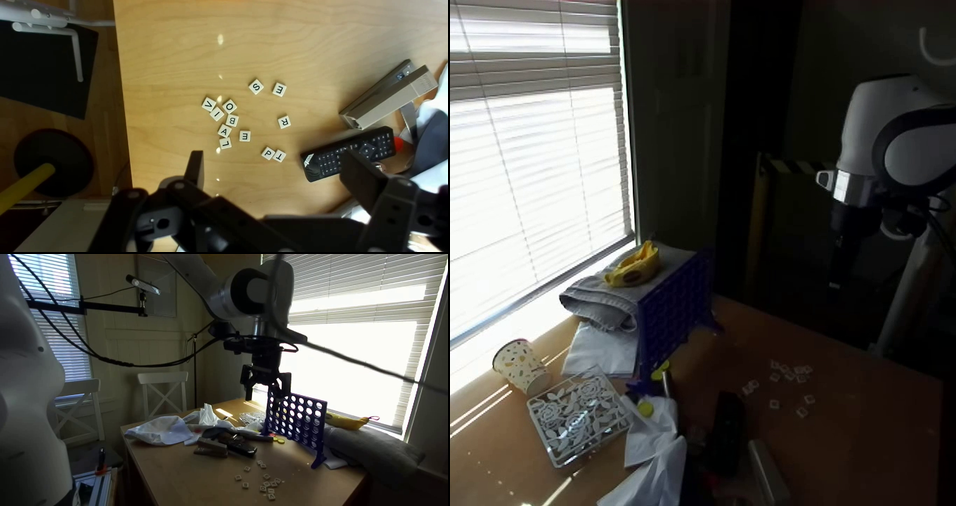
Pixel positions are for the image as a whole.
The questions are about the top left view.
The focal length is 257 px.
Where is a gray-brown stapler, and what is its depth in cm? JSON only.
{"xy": [388, 97], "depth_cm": 38.7}
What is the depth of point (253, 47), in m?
0.407
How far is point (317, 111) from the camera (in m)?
0.443
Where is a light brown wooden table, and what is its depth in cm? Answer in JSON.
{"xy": [168, 63], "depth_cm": 41.0}
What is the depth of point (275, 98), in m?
0.435
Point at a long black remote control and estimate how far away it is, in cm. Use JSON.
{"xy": [335, 159], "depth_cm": 44.3}
